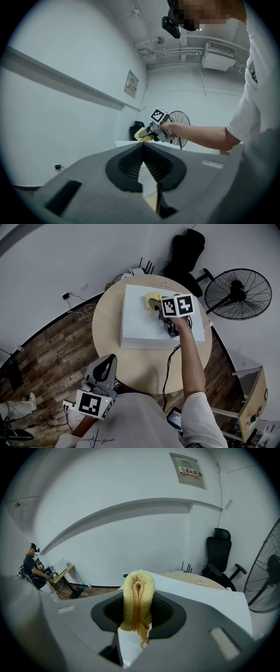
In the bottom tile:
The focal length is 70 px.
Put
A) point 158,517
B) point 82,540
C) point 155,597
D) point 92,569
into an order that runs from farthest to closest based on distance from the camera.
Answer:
1. point 92,569
2. point 82,540
3. point 158,517
4. point 155,597

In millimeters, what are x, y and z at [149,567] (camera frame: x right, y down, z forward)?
(168, 151, 1130)

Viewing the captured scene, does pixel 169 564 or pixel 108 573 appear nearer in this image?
pixel 169 564

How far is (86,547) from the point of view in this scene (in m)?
1.031

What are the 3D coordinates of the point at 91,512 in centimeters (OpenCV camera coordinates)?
(-61.6, -59.1, 62.8)

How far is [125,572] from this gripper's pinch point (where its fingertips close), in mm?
1157

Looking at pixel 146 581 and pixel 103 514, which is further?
pixel 103 514

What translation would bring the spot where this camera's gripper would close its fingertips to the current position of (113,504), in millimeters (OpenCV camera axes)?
(-282, -659, 491)

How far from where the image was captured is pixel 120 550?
1.023 metres

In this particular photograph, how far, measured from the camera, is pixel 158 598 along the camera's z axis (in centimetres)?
7.0

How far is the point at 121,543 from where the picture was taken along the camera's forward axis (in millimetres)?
971

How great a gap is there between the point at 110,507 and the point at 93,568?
1.202m

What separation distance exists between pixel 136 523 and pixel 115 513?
331 mm

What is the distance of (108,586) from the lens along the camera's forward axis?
144.5cm

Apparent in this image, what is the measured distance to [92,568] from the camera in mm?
1238

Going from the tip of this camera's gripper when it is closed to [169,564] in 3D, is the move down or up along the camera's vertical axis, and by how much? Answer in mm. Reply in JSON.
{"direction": "down", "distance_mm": 53}

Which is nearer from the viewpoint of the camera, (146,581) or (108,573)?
(146,581)

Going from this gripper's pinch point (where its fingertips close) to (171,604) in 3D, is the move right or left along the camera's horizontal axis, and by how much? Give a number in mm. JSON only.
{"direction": "right", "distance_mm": 39}

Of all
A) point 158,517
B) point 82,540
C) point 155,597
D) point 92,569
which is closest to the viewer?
point 155,597

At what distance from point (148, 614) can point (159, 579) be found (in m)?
0.170

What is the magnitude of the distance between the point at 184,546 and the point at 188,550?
79 mm

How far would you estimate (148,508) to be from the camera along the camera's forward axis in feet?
2.406

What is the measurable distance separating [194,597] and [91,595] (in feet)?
6.407

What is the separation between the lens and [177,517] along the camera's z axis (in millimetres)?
756

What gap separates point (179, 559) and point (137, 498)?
3.509 feet

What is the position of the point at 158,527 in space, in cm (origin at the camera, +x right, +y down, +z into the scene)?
(25.9, -42.1, 84.5)

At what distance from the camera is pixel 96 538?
0.948 m
